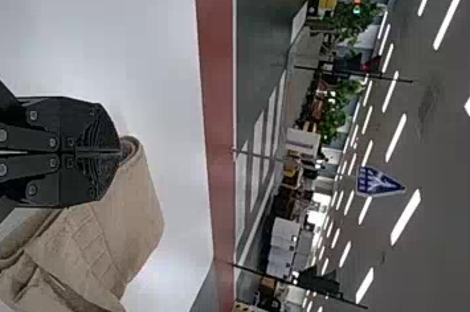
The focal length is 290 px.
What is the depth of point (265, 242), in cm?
913.7
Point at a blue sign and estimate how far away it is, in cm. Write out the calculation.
Pixel: (376, 184)
Endpoints: (358, 181), (397, 181)
Span in pixels = 397 - 358 = 39 px
Real span ~ 41.1 cm
Depth = focal length * real span / span in pixels = 290 * 41.1 / 39 = 305.6 cm
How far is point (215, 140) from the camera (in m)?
3.341
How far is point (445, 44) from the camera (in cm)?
487.7
